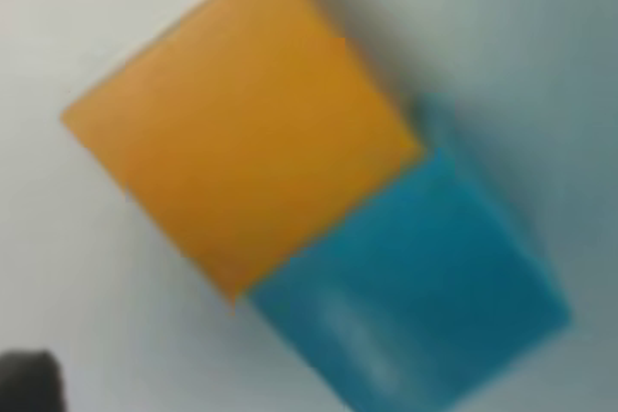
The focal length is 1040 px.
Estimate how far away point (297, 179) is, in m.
0.180
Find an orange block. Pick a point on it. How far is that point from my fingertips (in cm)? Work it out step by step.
Where the fingertips would meet: pixel (480, 382), depth: about 12.0 cm
Orange block: pixel (246, 129), depth: about 17.8 cm
Forward = object depth - fingertip depth = 17.8 - 12.0 = 5.8 cm
Right of the fingertips: about -3.9 cm
Down from the fingertips: about -2.9 cm
Total distance = sqrt(forward^2 + right^2 + down^2) = sqrt(5.8^2 + (-3.9)^2 + (-2.9)^2) = 7.6 cm
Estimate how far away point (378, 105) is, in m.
0.180
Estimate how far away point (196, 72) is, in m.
0.175
